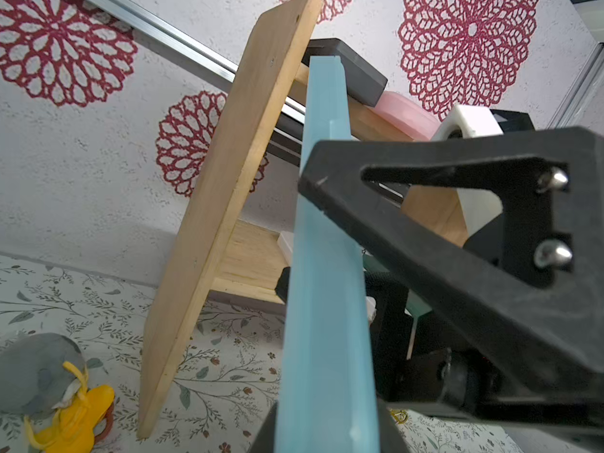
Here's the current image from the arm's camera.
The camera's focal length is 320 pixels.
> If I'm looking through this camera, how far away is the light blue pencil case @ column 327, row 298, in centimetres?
7.9 cm
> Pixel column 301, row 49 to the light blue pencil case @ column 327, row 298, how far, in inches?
10.6 in
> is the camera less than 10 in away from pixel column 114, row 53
Nope
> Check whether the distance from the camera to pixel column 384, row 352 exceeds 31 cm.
Nope
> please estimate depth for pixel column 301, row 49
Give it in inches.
11.5 in
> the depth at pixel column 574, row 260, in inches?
2.7 in
